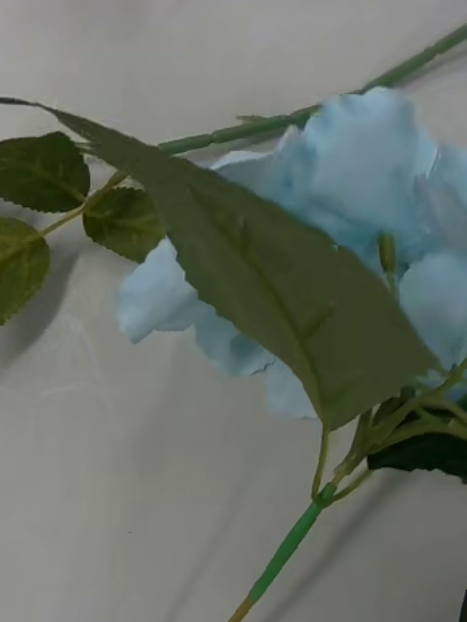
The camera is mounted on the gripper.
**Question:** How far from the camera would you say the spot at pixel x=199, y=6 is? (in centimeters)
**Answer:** ~24.3cm

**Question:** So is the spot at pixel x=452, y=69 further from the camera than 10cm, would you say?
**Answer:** yep

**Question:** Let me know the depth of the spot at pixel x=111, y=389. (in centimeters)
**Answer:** ~21.7cm

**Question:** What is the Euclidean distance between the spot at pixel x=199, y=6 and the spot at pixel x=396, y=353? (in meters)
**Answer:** ~0.204m

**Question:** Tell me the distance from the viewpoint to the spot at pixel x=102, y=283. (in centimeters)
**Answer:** ~22.5cm

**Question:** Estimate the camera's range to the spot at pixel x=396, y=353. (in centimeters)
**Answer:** ~11.1cm

